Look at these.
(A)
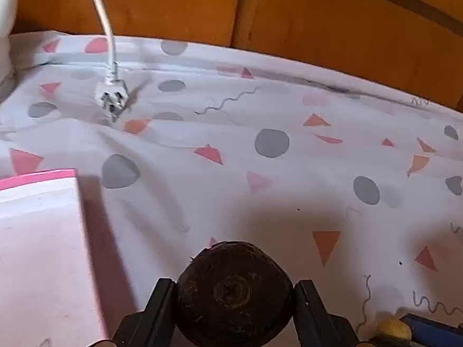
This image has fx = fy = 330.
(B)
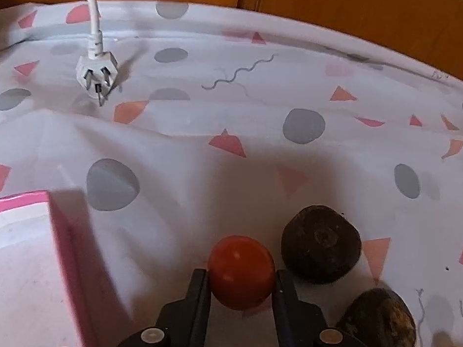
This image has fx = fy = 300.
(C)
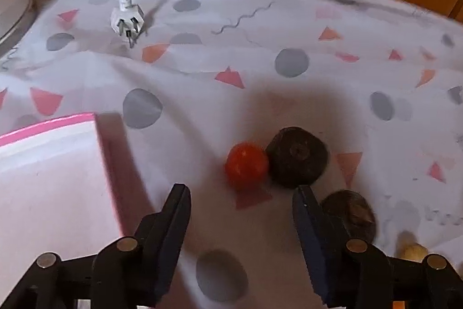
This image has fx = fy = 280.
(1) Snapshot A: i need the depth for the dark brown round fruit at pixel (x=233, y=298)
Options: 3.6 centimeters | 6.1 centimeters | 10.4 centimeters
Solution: 10.4 centimeters
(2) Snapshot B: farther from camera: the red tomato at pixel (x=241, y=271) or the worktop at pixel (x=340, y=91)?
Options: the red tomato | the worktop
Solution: the worktop
